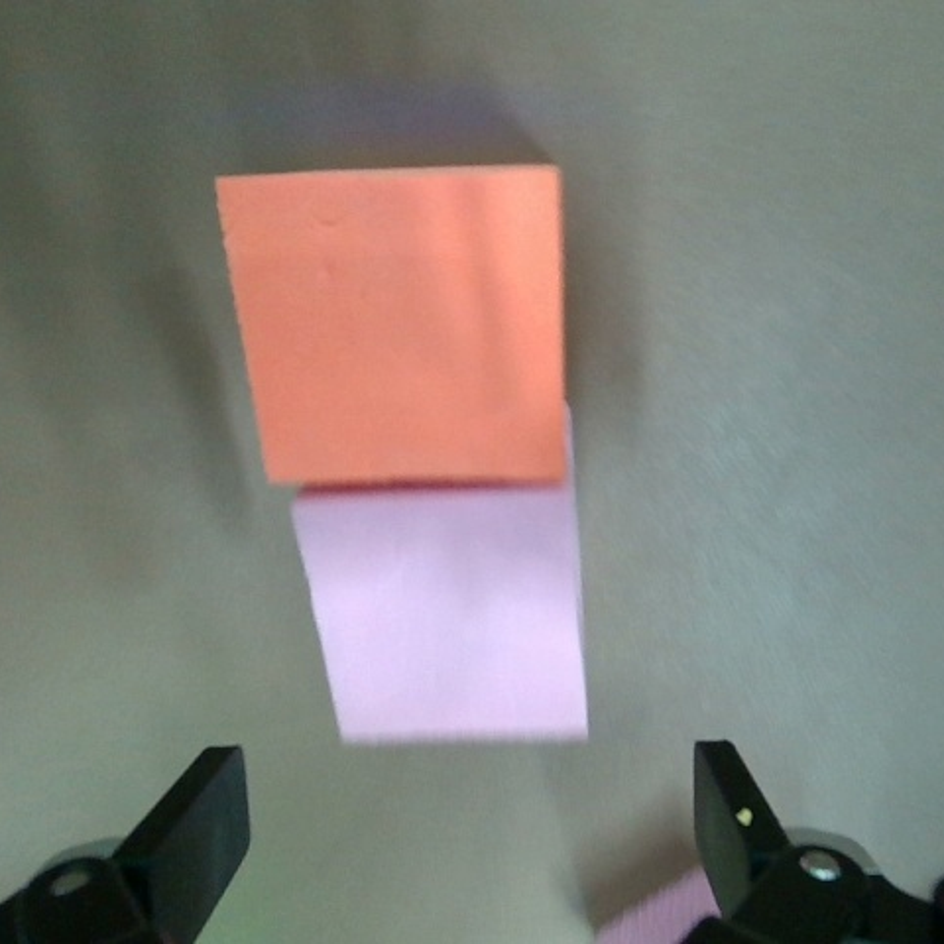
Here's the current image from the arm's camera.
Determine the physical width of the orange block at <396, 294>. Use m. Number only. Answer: 0.062
